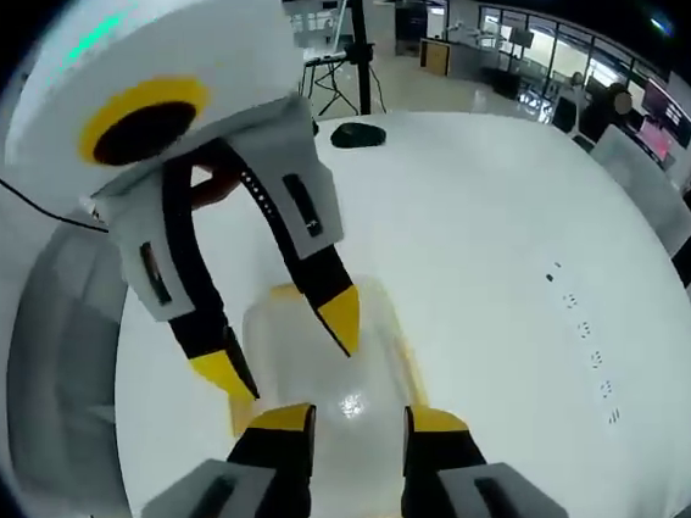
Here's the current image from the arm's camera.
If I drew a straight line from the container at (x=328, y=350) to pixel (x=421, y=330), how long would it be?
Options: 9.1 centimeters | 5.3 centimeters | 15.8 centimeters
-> 9.1 centimeters
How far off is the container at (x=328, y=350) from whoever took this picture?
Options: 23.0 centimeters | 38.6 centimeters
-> 23.0 centimeters
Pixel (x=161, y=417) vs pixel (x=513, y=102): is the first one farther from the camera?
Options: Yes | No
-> No
